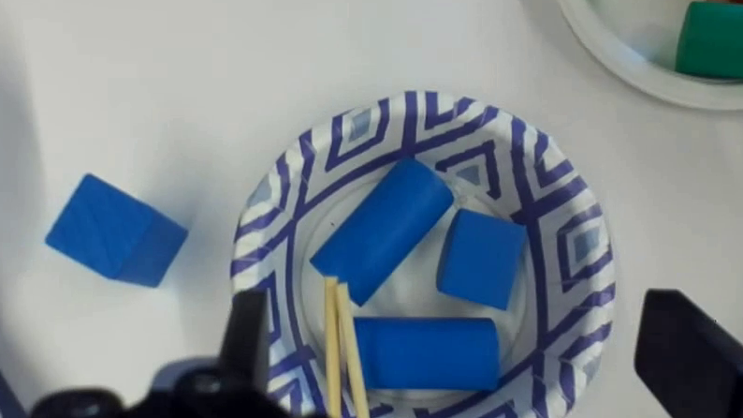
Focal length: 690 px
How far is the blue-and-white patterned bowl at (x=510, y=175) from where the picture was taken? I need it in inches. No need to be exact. 10
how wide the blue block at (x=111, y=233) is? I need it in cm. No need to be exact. 3
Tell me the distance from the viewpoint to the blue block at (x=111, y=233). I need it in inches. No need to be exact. 9
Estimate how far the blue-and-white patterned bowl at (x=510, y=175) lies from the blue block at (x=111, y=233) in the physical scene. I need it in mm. 151
